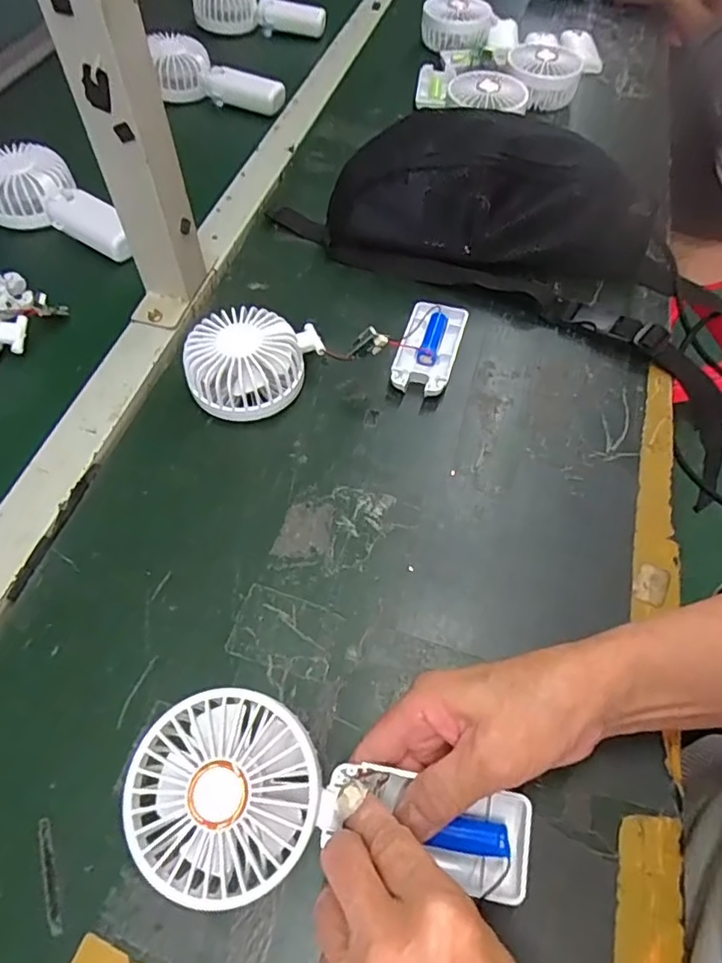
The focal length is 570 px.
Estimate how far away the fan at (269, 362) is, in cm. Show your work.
Edges: (181, 362), (456, 355)
Actual size ≈ 21.3 cm
Size in the image = √((456 - 181)² + (362 - 355)²) = 275 px
Depth = focal length × actual size / size in the image = 570 × 21.3 / 275 = 44.1 cm
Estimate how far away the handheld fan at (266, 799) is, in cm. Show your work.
Edges: (122, 804), (532, 804)
Actual size ≈ 19.0 cm
Size in the image = 532 - 122 = 410 px
Depth = focal length × actual size / size in the image = 570 × 19.0 / 410 = 26.4 cm
